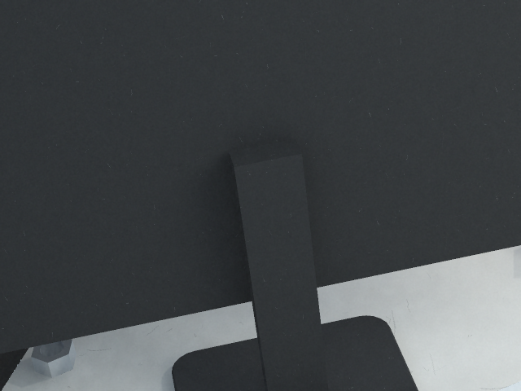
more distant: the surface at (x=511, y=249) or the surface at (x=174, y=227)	The surface at (x=511, y=249).
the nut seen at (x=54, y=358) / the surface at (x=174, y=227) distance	26.4 cm.
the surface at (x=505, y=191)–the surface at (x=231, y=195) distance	24.3 cm.
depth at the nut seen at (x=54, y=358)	115.2 cm.
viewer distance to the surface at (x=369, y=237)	101.0 cm.
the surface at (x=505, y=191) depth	101.1 cm.
